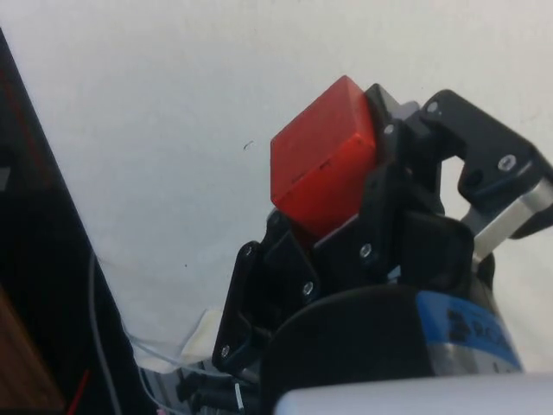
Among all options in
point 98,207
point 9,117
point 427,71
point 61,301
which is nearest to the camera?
point 427,71

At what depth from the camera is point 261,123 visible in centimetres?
58.1

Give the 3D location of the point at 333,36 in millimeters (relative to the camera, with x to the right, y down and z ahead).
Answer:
(54, -176, 516)

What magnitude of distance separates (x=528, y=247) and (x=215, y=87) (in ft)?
1.382

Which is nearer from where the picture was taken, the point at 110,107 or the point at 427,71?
the point at 427,71

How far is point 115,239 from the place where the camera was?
0.708 meters

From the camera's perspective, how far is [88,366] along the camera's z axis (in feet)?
3.689

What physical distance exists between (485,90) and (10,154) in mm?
1519

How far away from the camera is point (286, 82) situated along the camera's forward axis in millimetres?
549

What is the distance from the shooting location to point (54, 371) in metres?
1.061

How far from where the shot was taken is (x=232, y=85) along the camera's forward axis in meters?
0.557

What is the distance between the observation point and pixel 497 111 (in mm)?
548

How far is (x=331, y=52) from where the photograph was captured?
20.70 inches

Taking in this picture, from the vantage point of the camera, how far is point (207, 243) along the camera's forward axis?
696 millimetres

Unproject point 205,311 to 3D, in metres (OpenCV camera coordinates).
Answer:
(-0.108, 0.140, 0.777)

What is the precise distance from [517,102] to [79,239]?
1220mm

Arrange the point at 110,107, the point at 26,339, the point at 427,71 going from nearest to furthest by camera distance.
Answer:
the point at 427,71, the point at 110,107, the point at 26,339

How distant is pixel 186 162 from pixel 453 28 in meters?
0.321

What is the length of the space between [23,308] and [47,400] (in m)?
0.331

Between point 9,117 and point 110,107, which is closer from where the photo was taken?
point 110,107

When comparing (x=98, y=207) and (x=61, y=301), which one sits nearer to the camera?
(x=98, y=207)

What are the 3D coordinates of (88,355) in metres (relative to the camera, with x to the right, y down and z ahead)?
(-0.407, 0.297, 1.135)

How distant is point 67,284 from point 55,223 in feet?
0.969
